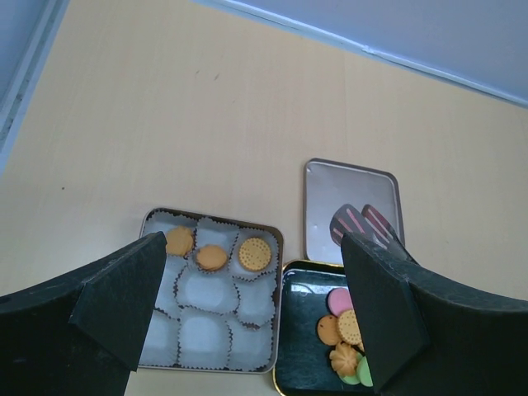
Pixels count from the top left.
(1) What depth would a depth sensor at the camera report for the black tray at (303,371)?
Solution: 17.1 inches
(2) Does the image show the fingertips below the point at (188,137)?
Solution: yes
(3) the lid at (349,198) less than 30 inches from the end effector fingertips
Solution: yes
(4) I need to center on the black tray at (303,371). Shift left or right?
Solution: right
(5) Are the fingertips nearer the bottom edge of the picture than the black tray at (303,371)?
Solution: no
